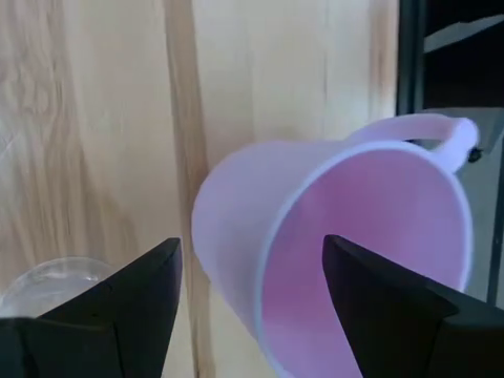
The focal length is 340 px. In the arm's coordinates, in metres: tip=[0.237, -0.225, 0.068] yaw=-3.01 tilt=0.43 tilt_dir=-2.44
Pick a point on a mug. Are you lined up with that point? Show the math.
Mug: at (300, 211)
Spot straight below the gripper: (218, 232)
Error right in the image ≈ 0.059 m
Error up in the image ≈ -0.001 m
Image right, in the arm's axes = (cos(yaw), sin(yaw)) = (cos(-3.01), sin(-3.01)) = (-0.991, -0.131)
Image up, in the arm's axes = (-sin(yaw), cos(yaw)) = (0.131, -0.991)
Move = error right * image right + error up * image up = 0.059 * (-0.991, -0.131) + (-0.001) * (0.131, -0.991) = (-0.059, -0.007) m
Goal = tip + move = (0.237, -0.225) + (-0.059, -0.007) = (0.178, -0.232) m
Distance to move = sqrt((-0.059)^2 + (-0.007)^2) = 0.059 m
Lined up (within 0.02 m)? 0.059 >= 0.02, so no
